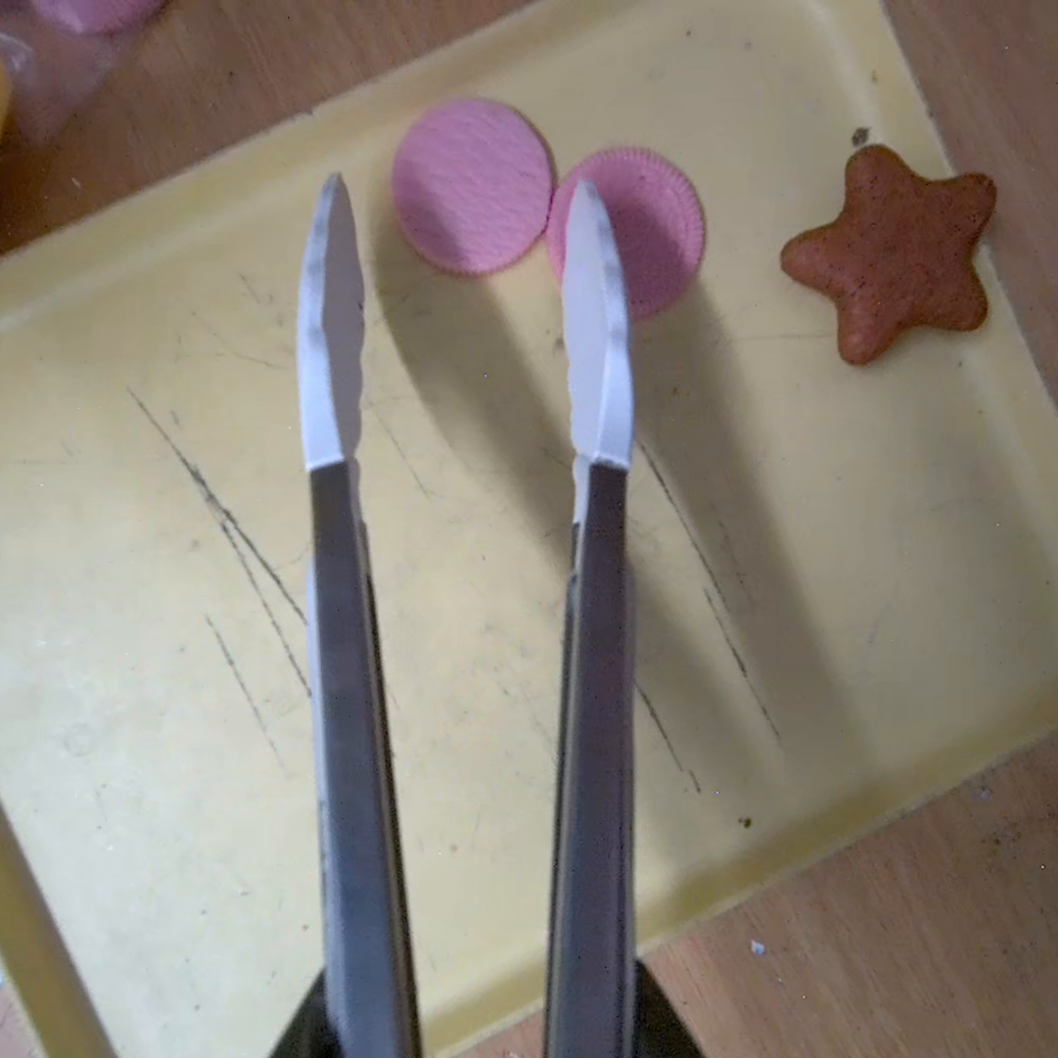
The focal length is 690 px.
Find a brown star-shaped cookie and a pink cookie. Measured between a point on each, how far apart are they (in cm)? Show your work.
Brown star-shaped cookie: at (885, 258), depth ≈ 17.9 cm
Pink cookie: at (469, 168), depth ≈ 18.5 cm
Gap across the image ≈ 11.1 cm
Depth gap = 18.5 - 17.9 = 0.6 cm
Distance = √(gap across the image² + depth gap²) = √(11.1² + 0.6²) = 11.1 cm
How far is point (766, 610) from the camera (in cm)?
19.0
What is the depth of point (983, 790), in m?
0.195
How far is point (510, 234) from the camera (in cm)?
18.6
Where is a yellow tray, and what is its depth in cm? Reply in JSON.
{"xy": [47, 462], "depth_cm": 18.3}
